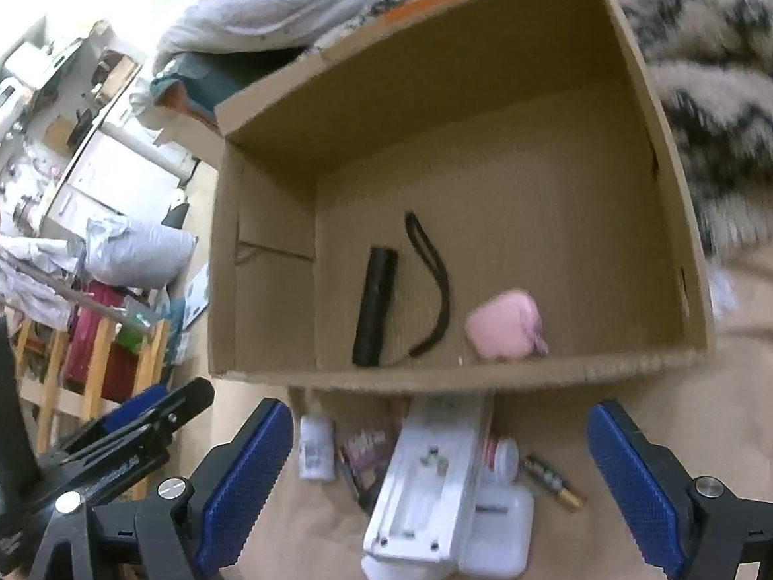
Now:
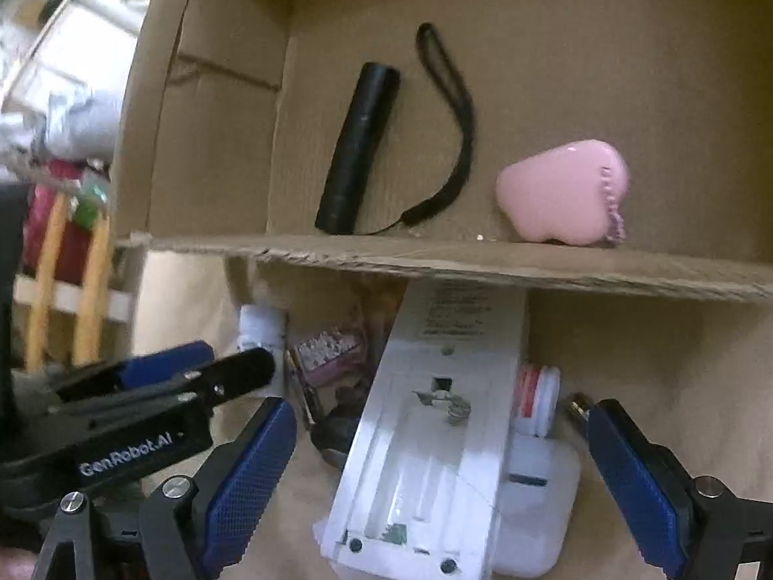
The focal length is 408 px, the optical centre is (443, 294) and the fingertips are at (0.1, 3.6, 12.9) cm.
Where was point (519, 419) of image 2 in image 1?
[485, 469]
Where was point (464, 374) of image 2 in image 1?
[445, 443]
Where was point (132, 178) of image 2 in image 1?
[221, 334]
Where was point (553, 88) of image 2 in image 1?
[496, 252]
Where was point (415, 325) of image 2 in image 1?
[418, 419]
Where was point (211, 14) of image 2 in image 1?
[257, 207]
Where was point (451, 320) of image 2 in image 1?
[438, 414]
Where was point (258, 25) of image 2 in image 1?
[292, 210]
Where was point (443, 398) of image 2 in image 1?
[434, 459]
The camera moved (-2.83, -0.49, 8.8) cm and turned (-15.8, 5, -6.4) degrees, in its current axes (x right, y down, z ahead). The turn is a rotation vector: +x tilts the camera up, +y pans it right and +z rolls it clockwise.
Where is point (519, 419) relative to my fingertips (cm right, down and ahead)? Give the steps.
In image 1: (485, 469)
Lens distortion: small
Without the rotation = (485, 469) rotated by (15.8, -5, 6.4) degrees = (435, 348)
Shift in x = 435 - 519 = -84 px
Pixels from centre = 435 - 443 = -8 px
Depth = (focal length · move right - pixels from centre · move ahead) / shift = (408 · (-2.83) - (-8) · 8.8) / (-84) = (-1154.64 - (-70.4)) / (-84) = -1084.24 / (-84) = 12.9 cm
Right of the camera ≈ 2.5 cm
Down from the camera ≈ 4.1 cm
From the fingertips = (right, down, depth) - fingertips = (2.5, 4.1, 12.9) - (0.1, 3.6, 12.9) = (2.4, 0.5, 0.0) cm
Between the fingers? maybe
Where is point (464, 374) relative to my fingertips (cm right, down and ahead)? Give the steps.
In image 1: (445, 443)
Lens distortion: small
Without the rotation = (445, 443) rotated by (15.8, -5, 6.4) degrees = (400, 322)
Shift in x = 400 - 464 = -64 px
Pixels from centre = 400 - 443 = -43 px
Depth = (focal length · move right - pixels from centre · move ahead) / shift = (408 · (-2.83) - (-43) · 8.8) / (-64) = (-1154.64 - (-378.4)) / (-64) = -776.24 / (-64) = 12.1 cm
Right of the camera = (x - centre x) · depth / focal length = (464 - 443) · 12.1 / 408 = 0.6 cm
Down from the camera = (y - centre y) · depth / focal length = (374 - 294) · 12.1 / 408 = 2.4 cm
From the fingertips = (right, down, depth) - fingertips = (0.6, 2.4, 12.1) - (0.1, 3.6, 12.9) = (0.5, -1.2, -0.8) cm
Between the fingers? maybe
